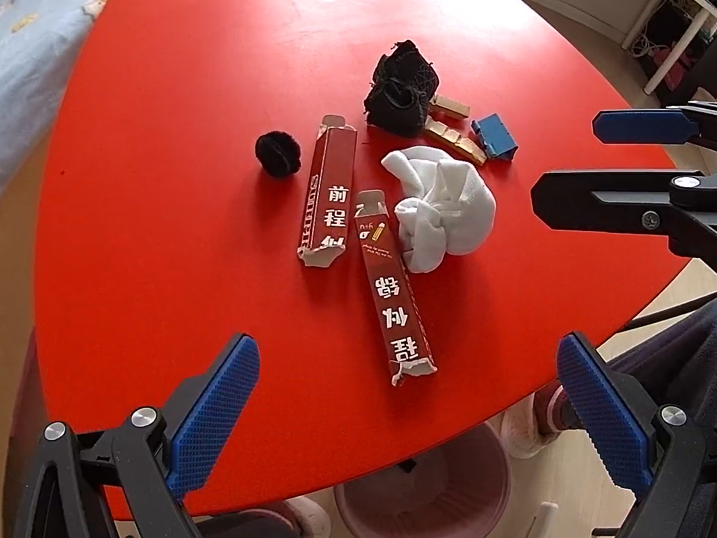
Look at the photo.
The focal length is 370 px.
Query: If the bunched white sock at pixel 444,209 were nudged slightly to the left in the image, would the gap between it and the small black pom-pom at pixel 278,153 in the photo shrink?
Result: yes
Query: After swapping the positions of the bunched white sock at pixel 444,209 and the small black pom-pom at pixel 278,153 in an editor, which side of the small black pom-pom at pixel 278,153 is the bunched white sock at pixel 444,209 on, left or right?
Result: left
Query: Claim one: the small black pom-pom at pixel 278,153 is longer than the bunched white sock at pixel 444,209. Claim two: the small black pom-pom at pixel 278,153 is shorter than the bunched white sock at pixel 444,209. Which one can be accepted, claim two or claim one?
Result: claim two
